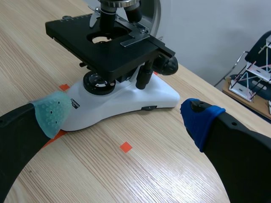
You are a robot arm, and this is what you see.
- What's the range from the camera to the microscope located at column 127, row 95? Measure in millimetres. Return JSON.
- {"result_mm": 360}
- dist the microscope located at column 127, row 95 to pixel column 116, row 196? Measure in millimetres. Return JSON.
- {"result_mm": 192}
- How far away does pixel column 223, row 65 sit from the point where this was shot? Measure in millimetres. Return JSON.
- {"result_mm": 1265}
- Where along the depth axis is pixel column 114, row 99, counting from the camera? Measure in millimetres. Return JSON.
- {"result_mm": 341}
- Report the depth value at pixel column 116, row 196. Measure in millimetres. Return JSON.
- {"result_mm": 277}
